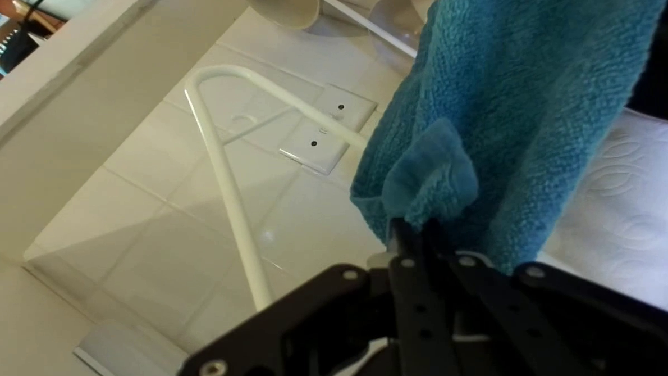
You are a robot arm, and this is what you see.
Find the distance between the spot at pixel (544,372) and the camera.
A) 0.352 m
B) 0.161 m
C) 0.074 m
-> C) 0.074 m
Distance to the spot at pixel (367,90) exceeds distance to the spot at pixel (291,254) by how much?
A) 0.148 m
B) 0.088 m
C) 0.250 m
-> B) 0.088 m
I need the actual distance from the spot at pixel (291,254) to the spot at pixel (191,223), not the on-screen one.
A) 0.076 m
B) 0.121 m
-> B) 0.121 m
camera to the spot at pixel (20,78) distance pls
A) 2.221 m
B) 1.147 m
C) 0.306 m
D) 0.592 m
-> D) 0.592 m
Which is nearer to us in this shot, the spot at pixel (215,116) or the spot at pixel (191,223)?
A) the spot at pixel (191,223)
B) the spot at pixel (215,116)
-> A) the spot at pixel (191,223)
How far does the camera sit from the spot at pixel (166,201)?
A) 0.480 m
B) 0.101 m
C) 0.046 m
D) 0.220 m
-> A) 0.480 m
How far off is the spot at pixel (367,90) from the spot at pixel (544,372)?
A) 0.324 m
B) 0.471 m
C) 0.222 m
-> B) 0.471 m
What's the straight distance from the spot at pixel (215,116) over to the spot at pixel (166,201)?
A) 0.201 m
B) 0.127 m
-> B) 0.127 m
